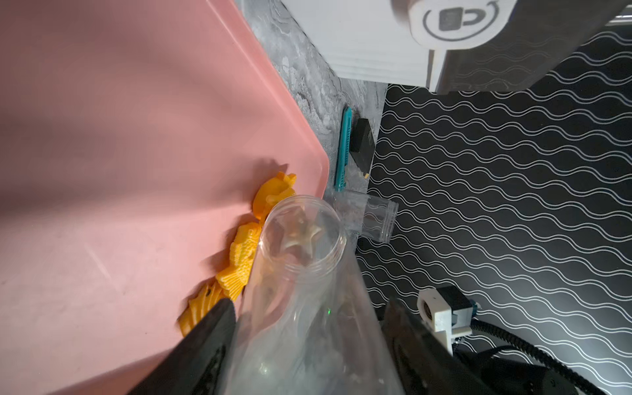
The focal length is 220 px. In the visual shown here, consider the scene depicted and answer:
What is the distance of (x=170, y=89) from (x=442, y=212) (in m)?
0.76

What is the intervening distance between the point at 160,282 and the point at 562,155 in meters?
0.85

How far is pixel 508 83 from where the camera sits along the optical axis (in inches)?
8.40

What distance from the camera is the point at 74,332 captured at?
0.10m

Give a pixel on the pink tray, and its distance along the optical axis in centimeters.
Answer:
(136,136), 11.1 centimeters

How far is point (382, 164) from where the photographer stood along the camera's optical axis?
755mm

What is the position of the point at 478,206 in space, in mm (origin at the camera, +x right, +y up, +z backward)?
(490, -54, -646)

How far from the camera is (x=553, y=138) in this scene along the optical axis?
56.4 cm

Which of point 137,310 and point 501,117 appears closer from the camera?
point 137,310

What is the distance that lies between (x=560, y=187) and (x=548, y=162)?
0.212ft

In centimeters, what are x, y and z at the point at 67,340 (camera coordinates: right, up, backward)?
(-11.3, -6.7, -10.3)

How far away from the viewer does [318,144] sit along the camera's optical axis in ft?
0.94

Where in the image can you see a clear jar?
(307, 274)

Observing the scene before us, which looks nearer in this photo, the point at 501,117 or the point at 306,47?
the point at 306,47

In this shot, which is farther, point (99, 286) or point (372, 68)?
point (372, 68)

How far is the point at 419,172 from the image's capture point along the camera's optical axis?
70.7cm

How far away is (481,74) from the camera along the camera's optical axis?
0.667 ft

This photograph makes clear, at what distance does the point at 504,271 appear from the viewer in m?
0.63

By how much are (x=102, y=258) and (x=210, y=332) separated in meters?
0.08
